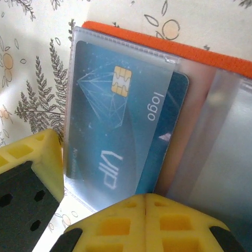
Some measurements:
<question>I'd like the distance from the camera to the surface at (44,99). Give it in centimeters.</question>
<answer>Approx. 13.6 centimeters.</answer>
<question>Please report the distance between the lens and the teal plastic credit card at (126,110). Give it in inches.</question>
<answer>Approx. 3.6 inches.</answer>
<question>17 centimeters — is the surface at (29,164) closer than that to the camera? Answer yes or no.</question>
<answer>Yes.</answer>
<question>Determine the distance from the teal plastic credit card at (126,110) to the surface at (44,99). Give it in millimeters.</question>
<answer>Approx. 70 millimeters.</answer>
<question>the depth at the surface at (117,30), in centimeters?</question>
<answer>Approx. 9.1 centimeters.</answer>
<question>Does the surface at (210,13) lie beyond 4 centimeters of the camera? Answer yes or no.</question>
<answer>Yes.</answer>
